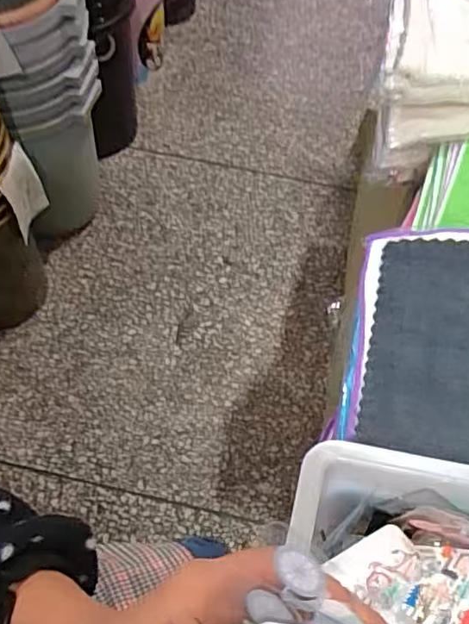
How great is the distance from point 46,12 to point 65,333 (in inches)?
20.29

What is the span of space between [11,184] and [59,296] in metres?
0.281

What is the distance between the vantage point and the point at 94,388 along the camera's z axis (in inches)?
43.80

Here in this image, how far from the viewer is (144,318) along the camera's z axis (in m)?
1.216

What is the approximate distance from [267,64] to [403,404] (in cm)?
138.6

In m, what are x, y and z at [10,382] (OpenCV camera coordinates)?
(-0.418, 0.146, 1.119)

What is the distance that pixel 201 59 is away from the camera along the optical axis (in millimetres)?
1704

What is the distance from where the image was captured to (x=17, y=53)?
1.012 meters

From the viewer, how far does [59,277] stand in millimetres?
1265

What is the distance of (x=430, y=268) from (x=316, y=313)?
2.093ft

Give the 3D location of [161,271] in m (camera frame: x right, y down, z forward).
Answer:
(-0.149, -0.063, 1.283)

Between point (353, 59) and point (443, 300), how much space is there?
4.297 feet

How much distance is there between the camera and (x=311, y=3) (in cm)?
186.9

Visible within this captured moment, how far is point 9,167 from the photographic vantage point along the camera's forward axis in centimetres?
99.9

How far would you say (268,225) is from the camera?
137.0 centimetres

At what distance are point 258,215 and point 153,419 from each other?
0.544 m

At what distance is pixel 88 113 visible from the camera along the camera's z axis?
3.818 feet

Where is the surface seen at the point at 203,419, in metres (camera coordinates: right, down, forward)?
(-0.057, 0.210, 1.079)
